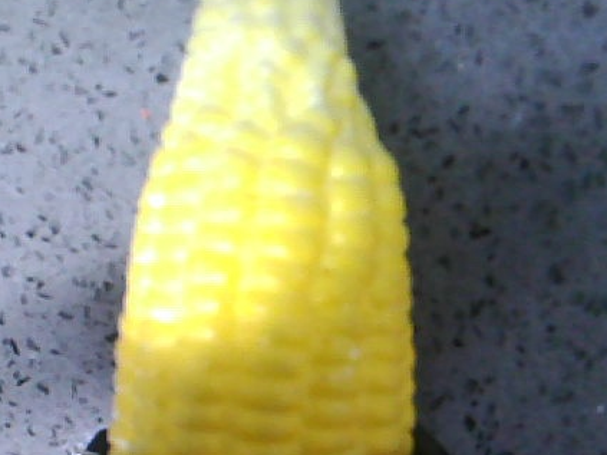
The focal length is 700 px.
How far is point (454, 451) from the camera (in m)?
0.123
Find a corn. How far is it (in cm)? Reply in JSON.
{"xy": [261, 428], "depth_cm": 8.4}
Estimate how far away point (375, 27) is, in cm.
11.7
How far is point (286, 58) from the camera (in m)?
0.093
